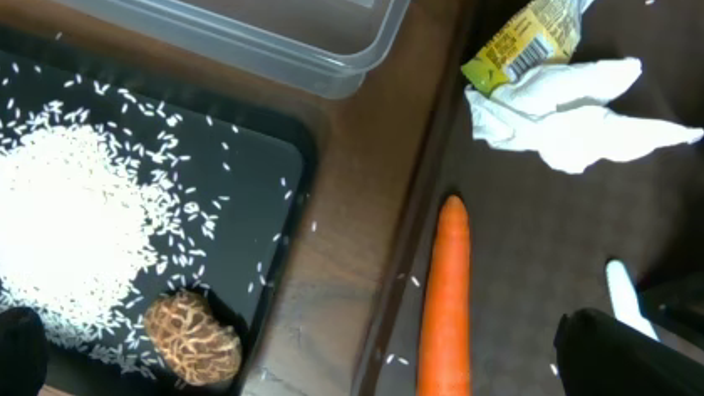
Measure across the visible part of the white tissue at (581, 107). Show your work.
Physical size: about 5.9 cm
Opposite edges: (571, 65), (594, 159)
Size in pixels = sqrt((594 - 571)^2 + (159 - 65)^2) = 97 px
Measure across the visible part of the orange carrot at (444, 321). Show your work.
Physical size: about 2.6 cm
Opposite edges: (423, 321), (468, 321)
Size in pixels = 468 - 423 = 45 px
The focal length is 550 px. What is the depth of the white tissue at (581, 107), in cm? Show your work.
Distance from the camera = focal length * physical size / size in pixels = 550 * 5.9 / 97 = 33.5 cm
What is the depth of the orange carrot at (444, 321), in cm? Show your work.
Distance from the camera = focal length * physical size / size in pixels = 550 * 2.6 / 45 = 31.8 cm
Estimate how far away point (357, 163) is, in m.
0.36
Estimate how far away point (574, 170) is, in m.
0.34
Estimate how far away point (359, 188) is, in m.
0.35
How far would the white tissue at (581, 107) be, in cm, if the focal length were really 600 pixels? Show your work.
Distance from the camera = focal length * physical size / size in pixels = 600 * 5.9 / 97 = 36.5 cm
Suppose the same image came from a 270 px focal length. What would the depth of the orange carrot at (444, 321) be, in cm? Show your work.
Distance from the camera = focal length * physical size / size in pixels = 270 * 2.6 / 45 = 15.6 cm
